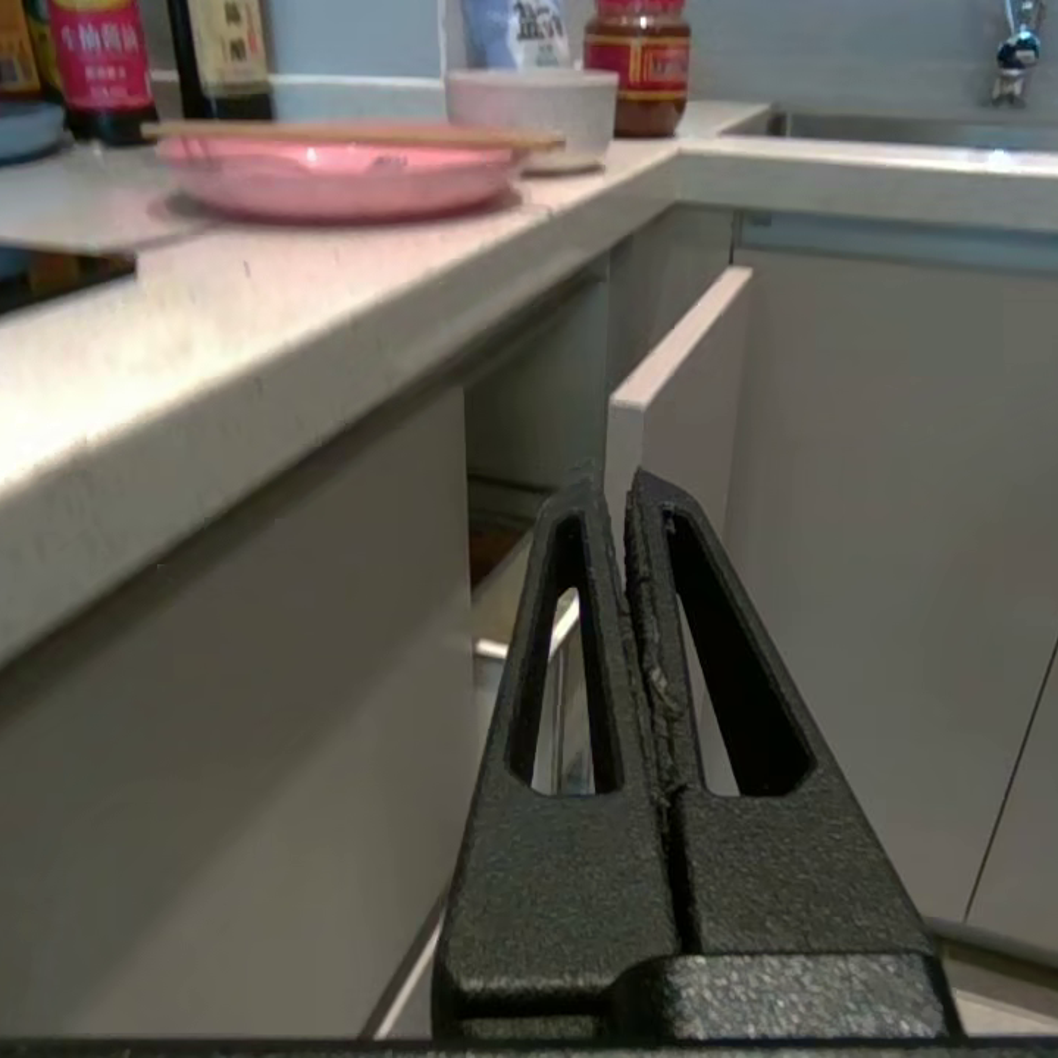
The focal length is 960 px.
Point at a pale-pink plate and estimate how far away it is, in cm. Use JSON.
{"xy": [256, 178], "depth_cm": 45.0}
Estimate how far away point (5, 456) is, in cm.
23.1
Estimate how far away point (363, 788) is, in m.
0.493
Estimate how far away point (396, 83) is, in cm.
78.0
